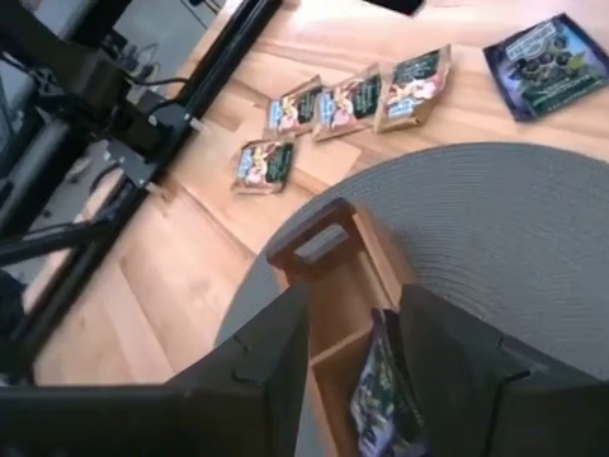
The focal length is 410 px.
depth of the dark sachet at (378, 389)
In mm, please.
Answer:
about 203 millimeters
Guess how far the point at (558, 45) is from the lens. In mm, please.
Answer:
about 277 millimeters
Say the depth of the point at (33, 117). In mm, please.
Answer:
about 865 millimeters
Camera-to-point at (124, 133) range, in mm?
Answer:
about 547 millimeters
what is distance of the point at (477, 225) to the camera
In mm, please.
Answer:
about 269 millimeters
Estimate the distance from the camera to the point at (477, 125). In mm, please.
Answer:
about 303 millimeters
